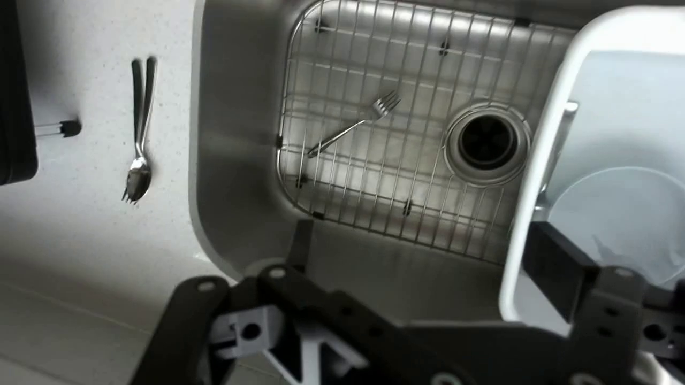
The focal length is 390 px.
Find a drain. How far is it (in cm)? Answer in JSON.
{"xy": [486, 143], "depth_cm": 61.2}
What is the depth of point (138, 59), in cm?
43.9
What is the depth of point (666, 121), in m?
0.49
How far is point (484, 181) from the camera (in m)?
0.62
